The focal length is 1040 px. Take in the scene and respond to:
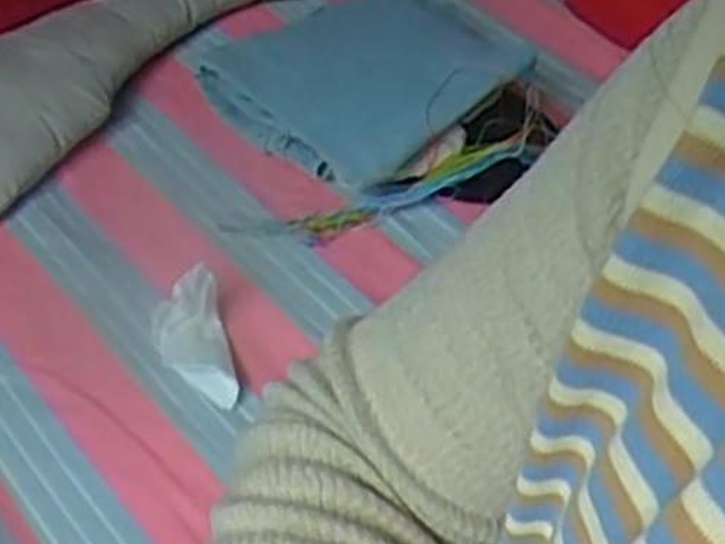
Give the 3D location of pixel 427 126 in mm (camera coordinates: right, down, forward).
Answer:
(55, -122, 871)

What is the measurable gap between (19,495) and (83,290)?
0.587 ft

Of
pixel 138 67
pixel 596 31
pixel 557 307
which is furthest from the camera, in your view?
pixel 596 31

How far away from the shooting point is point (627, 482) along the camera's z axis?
0.279 meters

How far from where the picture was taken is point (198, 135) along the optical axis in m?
0.924

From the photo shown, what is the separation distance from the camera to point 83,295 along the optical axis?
0.833 m

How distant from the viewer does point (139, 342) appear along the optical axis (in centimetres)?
78.8

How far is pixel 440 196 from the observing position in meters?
0.883

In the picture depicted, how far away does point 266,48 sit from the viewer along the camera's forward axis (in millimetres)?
935

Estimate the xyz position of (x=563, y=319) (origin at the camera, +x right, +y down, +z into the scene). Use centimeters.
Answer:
(5.9, 1.4, 30.4)

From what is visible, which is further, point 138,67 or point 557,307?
point 138,67

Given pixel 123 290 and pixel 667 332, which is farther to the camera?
pixel 123 290

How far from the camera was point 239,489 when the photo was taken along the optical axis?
1.166 feet

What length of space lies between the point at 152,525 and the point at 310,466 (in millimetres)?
387

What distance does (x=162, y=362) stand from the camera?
77.3 cm

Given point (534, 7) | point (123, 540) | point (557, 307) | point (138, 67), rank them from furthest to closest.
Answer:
point (534, 7)
point (138, 67)
point (123, 540)
point (557, 307)

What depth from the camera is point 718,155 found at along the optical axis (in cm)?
25.8

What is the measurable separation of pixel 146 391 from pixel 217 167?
22.3 cm

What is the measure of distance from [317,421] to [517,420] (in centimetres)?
7.3

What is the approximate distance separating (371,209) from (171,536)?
0.318 metres

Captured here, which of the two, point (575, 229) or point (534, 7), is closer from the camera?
point (575, 229)

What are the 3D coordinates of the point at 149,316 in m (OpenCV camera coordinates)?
(-0.161, 0.033, 0.789)

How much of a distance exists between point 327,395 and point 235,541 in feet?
0.189
